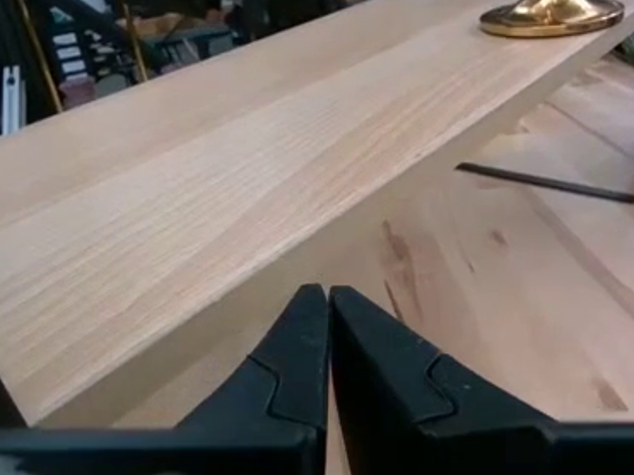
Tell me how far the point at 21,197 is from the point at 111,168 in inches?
1.28

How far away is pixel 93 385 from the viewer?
105 millimetres

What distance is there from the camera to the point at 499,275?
36.1 centimetres

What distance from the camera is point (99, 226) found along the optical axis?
0.161 meters

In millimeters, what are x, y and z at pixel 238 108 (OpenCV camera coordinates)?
(-34, -56, 239)

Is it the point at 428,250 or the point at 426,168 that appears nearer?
the point at 426,168

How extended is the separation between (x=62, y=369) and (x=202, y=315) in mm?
30

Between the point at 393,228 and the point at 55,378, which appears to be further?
the point at 393,228

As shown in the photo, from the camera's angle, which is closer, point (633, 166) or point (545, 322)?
point (545, 322)

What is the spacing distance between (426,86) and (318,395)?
0.187m

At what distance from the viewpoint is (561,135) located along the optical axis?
0.527 meters

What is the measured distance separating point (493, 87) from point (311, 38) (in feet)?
0.527

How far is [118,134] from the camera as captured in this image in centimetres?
23.3

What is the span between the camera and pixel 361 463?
0.085 metres

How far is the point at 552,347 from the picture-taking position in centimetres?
30.3

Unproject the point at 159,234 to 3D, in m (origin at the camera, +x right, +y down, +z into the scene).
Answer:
(-0.043, -0.001, 0.152)

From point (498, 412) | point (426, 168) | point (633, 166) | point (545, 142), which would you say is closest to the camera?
point (498, 412)

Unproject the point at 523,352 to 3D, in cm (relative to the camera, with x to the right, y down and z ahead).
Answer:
(10.9, 6.1, 30.2)

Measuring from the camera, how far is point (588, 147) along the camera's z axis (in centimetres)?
49.7

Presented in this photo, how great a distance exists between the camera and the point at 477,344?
1.027 feet

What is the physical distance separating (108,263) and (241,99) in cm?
13.1

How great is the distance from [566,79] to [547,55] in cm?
1.3

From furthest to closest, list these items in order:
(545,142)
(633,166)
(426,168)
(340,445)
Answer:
(545,142)
(633,166)
(340,445)
(426,168)
